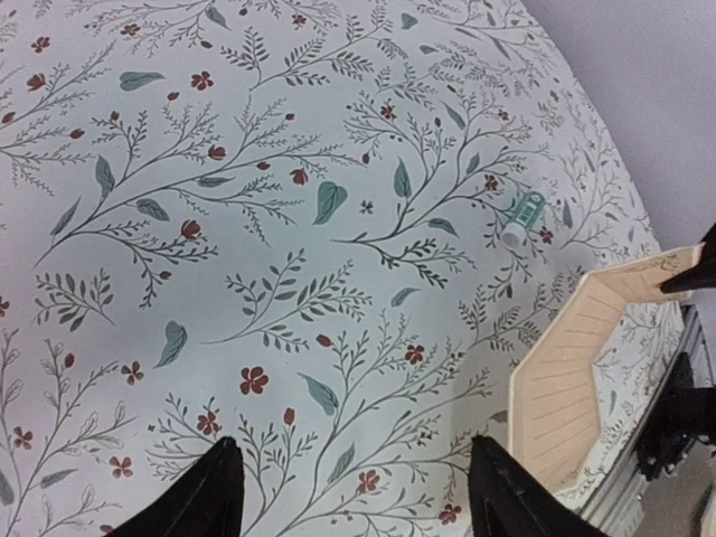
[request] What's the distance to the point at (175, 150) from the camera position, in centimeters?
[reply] 21 centimeters
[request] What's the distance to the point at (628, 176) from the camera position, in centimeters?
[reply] 43 centimeters
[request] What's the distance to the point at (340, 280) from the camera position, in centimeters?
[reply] 24 centimeters
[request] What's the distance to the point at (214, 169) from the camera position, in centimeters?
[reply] 22 centimeters
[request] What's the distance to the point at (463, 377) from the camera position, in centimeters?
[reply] 25 centimeters
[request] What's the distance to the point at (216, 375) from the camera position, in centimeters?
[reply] 19 centimeters
